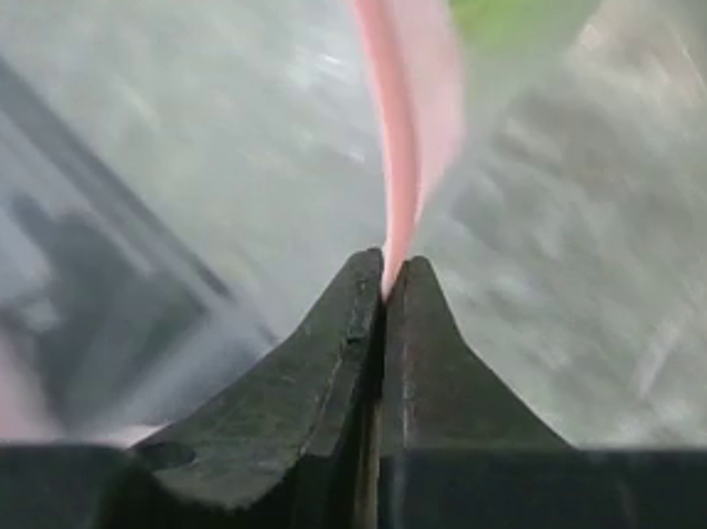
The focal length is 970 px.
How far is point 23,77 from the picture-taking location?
0.606 m

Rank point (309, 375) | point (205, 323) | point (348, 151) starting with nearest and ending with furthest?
point (309, 375) < point (348, 151) < point (205, 323)

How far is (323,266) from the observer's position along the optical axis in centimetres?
44.3

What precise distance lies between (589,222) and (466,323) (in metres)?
0.076

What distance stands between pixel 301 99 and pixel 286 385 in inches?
13.50

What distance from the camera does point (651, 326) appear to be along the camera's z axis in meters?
0.327

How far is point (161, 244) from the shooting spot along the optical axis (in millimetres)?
536

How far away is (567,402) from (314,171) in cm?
15.2

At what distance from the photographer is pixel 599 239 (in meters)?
0.333

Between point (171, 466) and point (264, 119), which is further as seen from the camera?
point (264, 119)

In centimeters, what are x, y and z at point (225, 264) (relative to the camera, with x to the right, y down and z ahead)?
(-6.4, -0.1, 49.6)

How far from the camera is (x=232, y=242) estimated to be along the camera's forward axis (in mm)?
489

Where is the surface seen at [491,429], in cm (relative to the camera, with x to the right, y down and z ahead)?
(1.2, 1.4, 8.3)

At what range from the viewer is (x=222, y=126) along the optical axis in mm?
472

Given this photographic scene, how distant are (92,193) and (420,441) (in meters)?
0.523

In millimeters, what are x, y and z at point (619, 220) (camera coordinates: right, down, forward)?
(91, -15, 325)

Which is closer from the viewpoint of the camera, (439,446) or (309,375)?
(439,446)

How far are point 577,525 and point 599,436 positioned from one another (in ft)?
1.104

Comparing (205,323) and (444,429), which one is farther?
(205,323)

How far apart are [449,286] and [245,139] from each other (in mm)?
134

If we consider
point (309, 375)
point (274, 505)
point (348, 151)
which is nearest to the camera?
point (274, 505)

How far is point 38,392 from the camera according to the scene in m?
0.522

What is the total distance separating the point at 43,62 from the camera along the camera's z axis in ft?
1.916
